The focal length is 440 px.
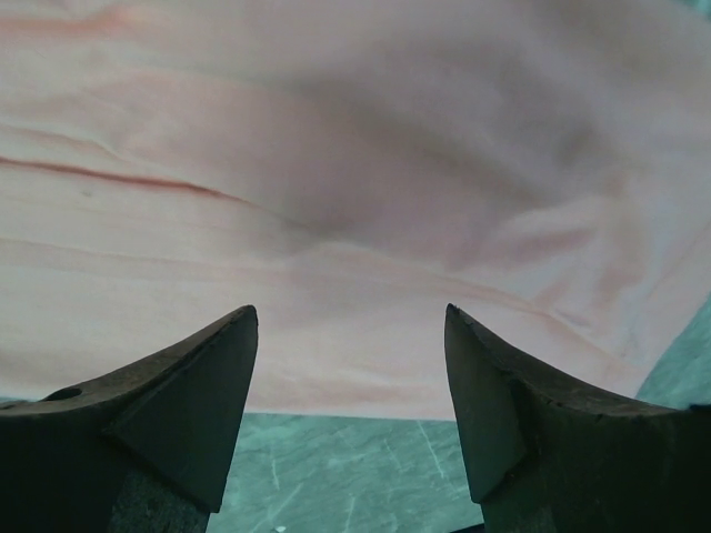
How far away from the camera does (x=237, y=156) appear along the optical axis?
0.497ft

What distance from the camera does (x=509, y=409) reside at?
3.21 inches

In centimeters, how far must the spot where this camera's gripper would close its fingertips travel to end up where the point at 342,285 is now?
4.0

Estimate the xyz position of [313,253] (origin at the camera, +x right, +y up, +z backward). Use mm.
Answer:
(-21, 4, -178)

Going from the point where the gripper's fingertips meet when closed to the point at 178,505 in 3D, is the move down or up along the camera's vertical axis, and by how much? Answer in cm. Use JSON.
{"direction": "down", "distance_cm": 3.1}

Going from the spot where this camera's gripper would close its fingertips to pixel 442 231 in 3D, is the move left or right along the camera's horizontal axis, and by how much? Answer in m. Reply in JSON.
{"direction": "right", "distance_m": 0.038}

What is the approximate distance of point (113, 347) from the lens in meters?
0.189

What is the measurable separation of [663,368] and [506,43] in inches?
8.54

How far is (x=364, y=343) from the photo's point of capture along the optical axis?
20.9 centimetres

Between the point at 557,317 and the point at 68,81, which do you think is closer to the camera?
the point at 68,81

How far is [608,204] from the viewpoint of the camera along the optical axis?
0.608ft

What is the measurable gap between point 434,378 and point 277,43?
0.565 ft

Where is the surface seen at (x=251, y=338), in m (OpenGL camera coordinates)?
(-0.037, -0.024, -0.143)

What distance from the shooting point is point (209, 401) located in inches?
4.12

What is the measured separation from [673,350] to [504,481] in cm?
22.1

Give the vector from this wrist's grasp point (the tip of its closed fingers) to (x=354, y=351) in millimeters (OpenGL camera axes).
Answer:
(1, -24, -62)

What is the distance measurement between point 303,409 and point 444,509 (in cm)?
15.6

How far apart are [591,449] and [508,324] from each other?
0.170 metres

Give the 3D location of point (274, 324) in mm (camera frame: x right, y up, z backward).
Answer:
(-40, -27, -195)

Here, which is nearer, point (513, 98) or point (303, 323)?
point (513, 98)

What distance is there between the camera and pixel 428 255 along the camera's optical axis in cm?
18.6

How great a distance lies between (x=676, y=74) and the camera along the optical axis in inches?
6.22

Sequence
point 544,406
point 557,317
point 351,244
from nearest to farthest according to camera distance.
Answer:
point 544,406 < point 351,244 < point 557,317

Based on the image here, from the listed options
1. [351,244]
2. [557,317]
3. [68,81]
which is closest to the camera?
[68,81]

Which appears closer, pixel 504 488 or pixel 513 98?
pixel 504 488

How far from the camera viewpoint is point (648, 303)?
0.730ft

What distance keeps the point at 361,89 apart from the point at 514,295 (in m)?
0.119
